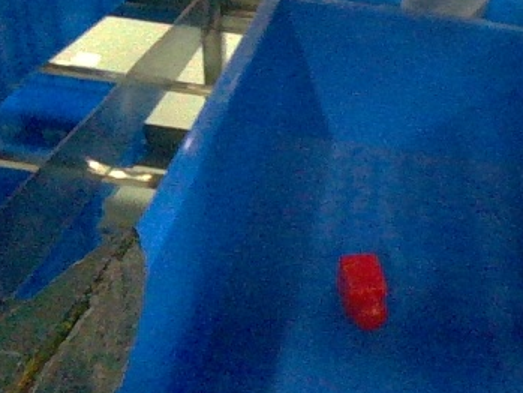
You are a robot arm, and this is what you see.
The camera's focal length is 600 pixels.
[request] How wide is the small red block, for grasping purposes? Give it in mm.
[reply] 39 mm.
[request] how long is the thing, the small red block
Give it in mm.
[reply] 60 mm.
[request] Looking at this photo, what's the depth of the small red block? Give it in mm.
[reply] 478 mm.
